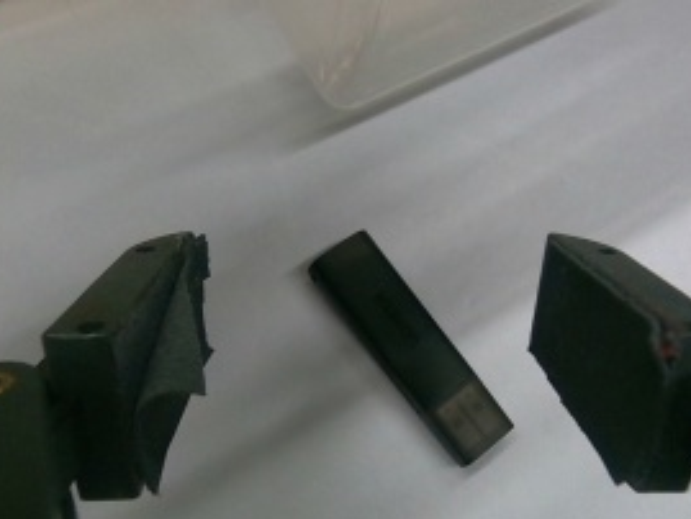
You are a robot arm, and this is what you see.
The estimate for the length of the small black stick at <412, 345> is 6 cm.
